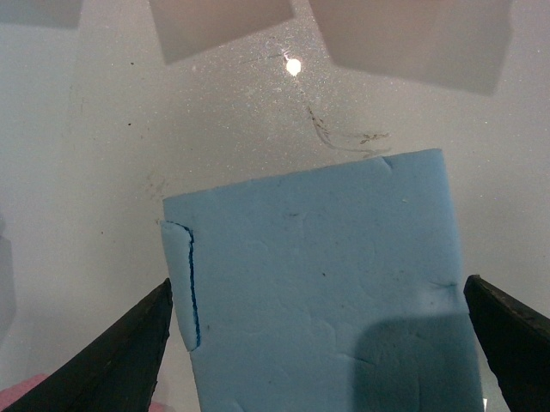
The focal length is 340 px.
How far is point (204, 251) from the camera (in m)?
0.079
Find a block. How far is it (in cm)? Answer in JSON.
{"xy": [320, 302], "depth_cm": 7.5}
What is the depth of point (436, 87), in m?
0.129
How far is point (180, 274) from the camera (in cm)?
7.8
